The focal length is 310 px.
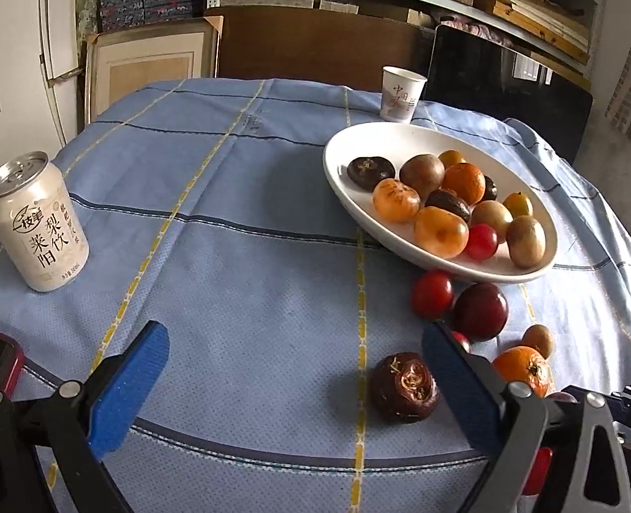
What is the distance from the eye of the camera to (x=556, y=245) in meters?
0.23

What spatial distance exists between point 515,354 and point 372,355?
92 millimetres

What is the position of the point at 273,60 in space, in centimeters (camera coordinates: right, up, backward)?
(-16.2, 79.4, -108.0)

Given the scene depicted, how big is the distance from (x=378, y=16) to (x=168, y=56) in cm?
90.3

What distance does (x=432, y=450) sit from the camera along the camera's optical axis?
5.63 inches

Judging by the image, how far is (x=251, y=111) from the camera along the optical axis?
42.1cm

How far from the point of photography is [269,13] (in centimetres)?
95.4

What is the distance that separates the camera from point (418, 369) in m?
0.16

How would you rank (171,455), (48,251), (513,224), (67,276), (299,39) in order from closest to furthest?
1. (171,455)
2. (48,251)
3. (67,276)
4. (513,224)
5. (299,39)

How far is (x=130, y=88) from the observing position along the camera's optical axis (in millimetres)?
1017

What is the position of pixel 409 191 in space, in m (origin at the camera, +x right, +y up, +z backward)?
(0.078, 0.052, -0.243)

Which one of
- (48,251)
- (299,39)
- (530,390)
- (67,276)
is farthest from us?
(299,39)

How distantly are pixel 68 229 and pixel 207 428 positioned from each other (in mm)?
159

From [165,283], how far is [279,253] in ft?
0.28

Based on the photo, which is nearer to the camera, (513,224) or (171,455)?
(171,455)

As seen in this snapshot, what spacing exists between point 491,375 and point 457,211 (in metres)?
0.19

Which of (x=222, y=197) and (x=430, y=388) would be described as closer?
(x=430, y=388)

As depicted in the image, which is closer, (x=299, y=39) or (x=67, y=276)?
(x=67, y=276)

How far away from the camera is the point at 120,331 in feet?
0.55

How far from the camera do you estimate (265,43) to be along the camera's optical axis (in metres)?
1.03

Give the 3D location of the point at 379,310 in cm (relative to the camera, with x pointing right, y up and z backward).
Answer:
(4.3, -3.7, -20.8)

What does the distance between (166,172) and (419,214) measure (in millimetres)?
246

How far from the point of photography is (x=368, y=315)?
204 millimetres
